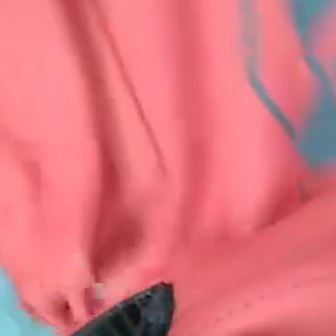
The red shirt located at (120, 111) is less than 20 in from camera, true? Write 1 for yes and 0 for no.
1
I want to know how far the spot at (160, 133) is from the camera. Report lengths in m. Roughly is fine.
0.20 m
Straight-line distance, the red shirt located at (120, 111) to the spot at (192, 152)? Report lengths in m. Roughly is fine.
0.03 m
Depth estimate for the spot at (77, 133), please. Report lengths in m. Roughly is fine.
0.19 m
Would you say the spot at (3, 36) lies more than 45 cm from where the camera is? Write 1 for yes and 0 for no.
0
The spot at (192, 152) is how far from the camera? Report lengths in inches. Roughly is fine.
8 in
